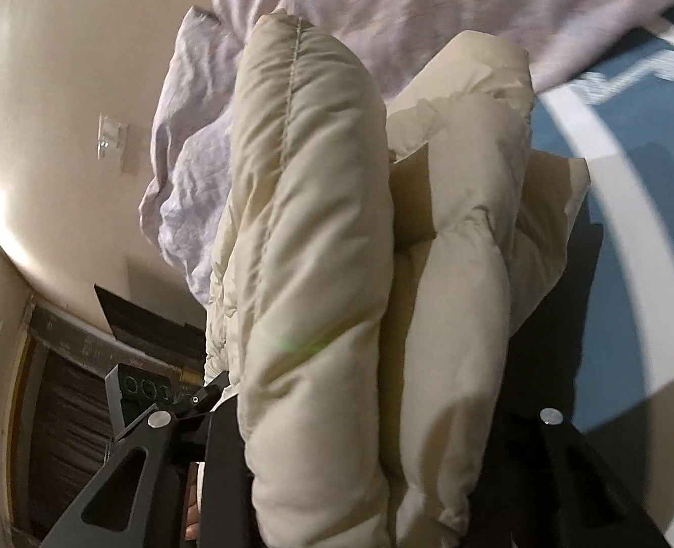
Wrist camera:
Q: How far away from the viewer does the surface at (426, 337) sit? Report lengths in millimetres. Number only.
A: 61
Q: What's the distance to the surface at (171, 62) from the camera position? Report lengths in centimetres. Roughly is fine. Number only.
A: 33
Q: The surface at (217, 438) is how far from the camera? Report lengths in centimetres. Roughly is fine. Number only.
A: 7
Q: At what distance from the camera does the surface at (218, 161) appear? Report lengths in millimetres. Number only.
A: 404
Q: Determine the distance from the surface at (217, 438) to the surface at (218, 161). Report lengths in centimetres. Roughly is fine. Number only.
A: 41
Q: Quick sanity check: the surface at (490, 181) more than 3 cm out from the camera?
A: Yes.
